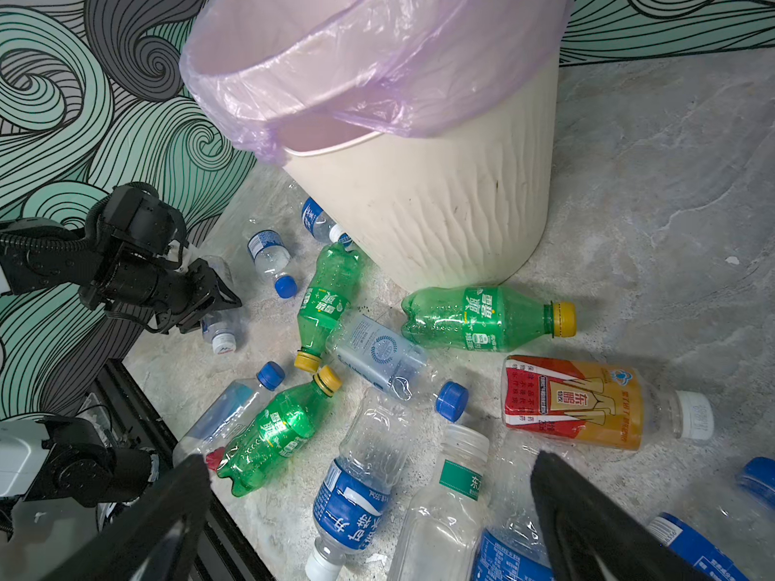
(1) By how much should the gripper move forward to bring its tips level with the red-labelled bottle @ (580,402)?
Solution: 118 millimetres
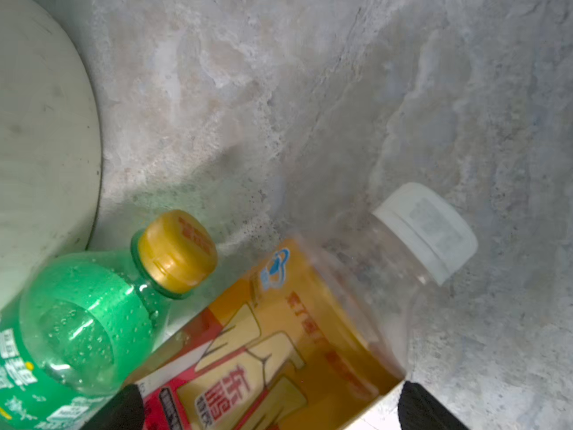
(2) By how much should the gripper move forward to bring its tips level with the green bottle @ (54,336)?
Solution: 19 millimetres
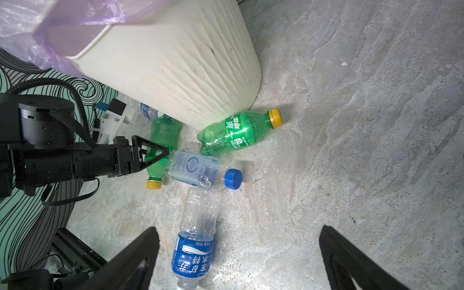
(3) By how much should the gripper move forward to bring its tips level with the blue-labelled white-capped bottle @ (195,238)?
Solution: 104 millimetres
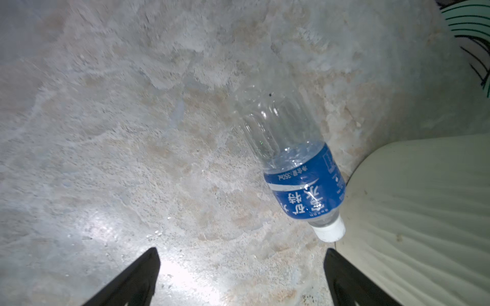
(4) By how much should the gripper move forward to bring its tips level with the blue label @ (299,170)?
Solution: 56 millimetres
